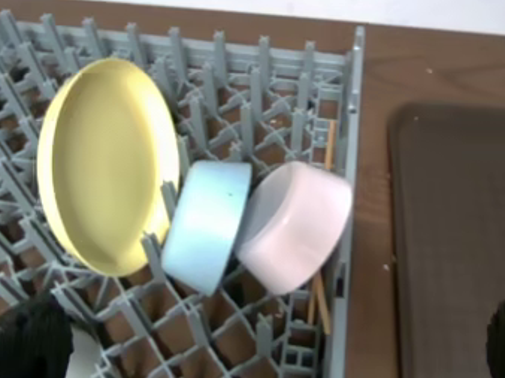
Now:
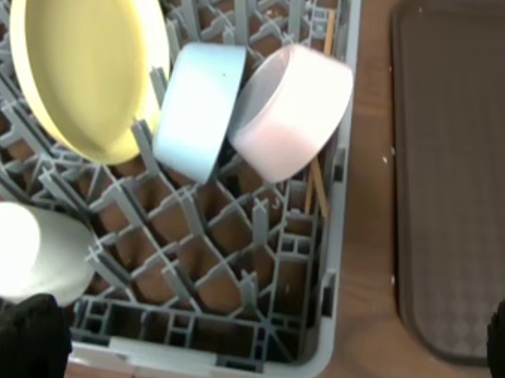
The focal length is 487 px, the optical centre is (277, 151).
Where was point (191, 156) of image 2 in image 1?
[199, 271]
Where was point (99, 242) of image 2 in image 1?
[105, 355]
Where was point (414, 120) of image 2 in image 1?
[413, 227]
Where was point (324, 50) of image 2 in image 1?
[326, 159]
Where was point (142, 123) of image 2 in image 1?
[152, 236]
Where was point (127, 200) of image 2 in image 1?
[133, 311]
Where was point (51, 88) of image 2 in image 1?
[70, 205]
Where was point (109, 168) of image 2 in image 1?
[119, 278]
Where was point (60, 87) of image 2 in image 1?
[77, 204]
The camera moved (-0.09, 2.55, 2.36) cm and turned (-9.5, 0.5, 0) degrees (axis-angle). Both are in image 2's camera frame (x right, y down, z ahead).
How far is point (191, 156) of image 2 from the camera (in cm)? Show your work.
Same point in image 1: (199, 271)
Lens distortion: small
With the camera's turn undone = (199, 271) rotated by (9.5, -0.5, 0) degrees = (197, 188)
Shift in y = 188 − 156 = 32 px
Pixels from centre = 188 − 151 = 37 px
Depth = (focal length × move down − pixels from centre × move ahead) ÷ shift = (487 × 2.55 − 37 × 2.36) ÷ 32 = (1241.85 − 87.32) ÷ 32 = 1154.53 ÷ 32 = 36.1 cm
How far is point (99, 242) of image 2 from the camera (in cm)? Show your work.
Same point in image 1: (105, 355)
Lens distortion: small
With the camera's turn undone = (105, 355) rotated by (9.5, -0.5, 0) degrees = (109, 266)
Shift in y = 266 − 242 = 24 px
Pixels from centre = 266 − 151 = 115 px
Depth = (focal length × move down − pixels from centre × move ahead) ÷ shift = (487 × 2.55 − 115 × 2.36) ÷ 24 = (1241.85 − 271.4) ÷ 24 = 970.45 ÷ 24 = 40.4 cm
